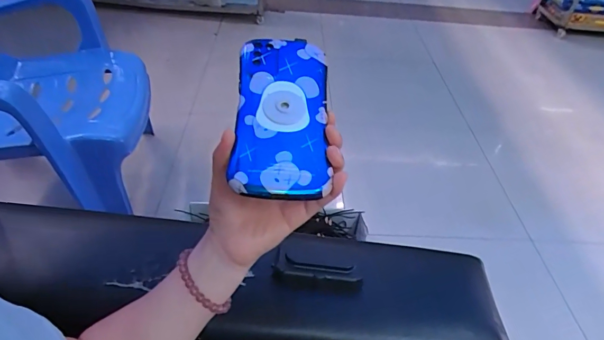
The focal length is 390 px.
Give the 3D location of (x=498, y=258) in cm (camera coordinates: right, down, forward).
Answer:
(64.1, 28.9, 128.4)

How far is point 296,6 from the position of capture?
2.524m

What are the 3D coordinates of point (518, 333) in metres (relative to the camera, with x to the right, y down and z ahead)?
(0.596, 0.451, 1.084)

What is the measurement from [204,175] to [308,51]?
1.137m

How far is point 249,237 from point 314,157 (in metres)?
0.090

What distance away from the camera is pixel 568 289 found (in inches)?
46.92

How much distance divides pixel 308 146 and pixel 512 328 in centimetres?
107.0

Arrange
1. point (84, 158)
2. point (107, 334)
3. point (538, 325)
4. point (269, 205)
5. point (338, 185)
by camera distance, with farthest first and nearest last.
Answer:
point (538, 325)
point (84, 158)
point (107, 334)
point (269, 205)
point (338, 185)

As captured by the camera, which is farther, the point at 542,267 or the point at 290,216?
the point at 542,267

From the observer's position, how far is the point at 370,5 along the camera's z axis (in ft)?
8.280

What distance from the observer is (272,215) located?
344 mm

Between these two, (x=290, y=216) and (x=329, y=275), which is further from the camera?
(x=329, y=275)

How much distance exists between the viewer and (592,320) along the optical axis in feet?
3.749

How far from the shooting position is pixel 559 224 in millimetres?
1309

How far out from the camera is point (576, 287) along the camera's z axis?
1.192m

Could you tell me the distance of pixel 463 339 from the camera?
1.564 feet

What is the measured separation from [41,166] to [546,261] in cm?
161.3

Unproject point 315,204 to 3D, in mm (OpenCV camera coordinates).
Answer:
(11, 29, 325)

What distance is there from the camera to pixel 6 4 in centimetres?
107.6

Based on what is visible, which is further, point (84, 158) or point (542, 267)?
point (542, 267)

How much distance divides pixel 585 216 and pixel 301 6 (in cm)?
196.9

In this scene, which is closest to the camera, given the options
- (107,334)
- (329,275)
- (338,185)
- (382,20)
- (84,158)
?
(338,185)

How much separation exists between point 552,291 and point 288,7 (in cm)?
206.1
